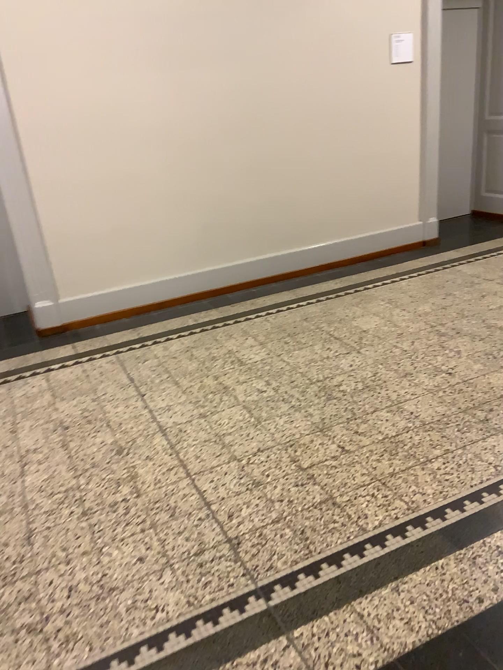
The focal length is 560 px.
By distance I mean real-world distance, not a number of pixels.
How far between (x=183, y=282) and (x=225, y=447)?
82.0 inches

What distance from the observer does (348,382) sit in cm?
282

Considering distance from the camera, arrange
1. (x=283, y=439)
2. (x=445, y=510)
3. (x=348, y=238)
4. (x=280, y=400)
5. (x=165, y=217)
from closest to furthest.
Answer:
(x=445, y=510) < (x=283, y=439) < (x=280, y=400) < (x=165, y=217) < (x=348, y=238)

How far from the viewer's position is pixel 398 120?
464cm

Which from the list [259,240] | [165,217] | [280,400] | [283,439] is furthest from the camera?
[259,240]

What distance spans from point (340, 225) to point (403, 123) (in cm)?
100

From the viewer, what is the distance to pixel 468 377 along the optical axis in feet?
8.99

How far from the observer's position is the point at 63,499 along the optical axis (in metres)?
2.15

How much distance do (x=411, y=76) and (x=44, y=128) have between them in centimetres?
292

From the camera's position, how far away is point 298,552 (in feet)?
5.84

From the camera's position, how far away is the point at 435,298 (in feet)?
12.4

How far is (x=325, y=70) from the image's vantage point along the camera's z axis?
4227 millimetres

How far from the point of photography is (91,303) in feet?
13.0

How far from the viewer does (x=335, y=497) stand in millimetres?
2012

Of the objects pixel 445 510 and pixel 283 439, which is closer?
pixel 445 510

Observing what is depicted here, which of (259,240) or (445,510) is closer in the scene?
(445,510)

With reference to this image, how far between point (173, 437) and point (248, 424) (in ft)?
1.13

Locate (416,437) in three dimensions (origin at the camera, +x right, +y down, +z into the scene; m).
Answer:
(0.69, 0.45, 2.31)

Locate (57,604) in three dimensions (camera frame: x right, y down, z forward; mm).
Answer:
(-583, 839, 1687)

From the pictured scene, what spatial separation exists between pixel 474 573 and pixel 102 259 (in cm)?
312

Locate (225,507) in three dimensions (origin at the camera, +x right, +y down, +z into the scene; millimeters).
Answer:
(-90, 651, 2014)

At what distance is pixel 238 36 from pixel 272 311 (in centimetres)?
193

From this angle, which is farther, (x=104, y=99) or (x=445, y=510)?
(x=104, y=99)
